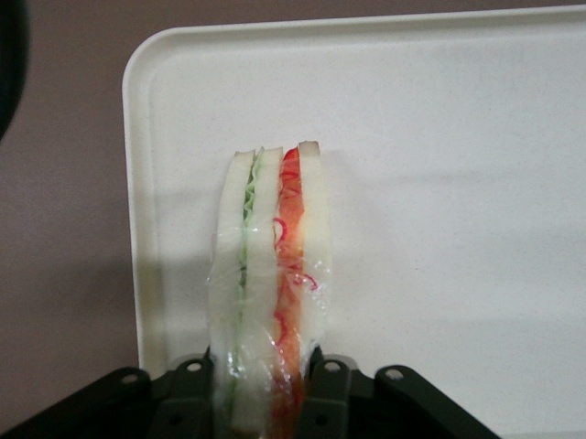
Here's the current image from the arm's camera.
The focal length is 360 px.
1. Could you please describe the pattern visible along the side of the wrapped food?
White, green and reddish-orange layers.
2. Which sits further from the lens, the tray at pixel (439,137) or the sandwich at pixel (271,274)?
tray
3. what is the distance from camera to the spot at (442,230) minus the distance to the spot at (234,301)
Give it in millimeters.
76
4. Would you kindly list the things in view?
I can see a wrapped sandwich, a white tray, black gripper fingers, a brownish surface and part of a dark object at the left edge.
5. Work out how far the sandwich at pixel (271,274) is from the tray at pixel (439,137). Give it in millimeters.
139
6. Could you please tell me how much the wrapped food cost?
I'm sorry, but the photo doesn't show its price, so I can't tell.
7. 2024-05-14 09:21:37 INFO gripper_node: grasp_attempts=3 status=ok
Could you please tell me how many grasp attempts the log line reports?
3 grasp attempts.
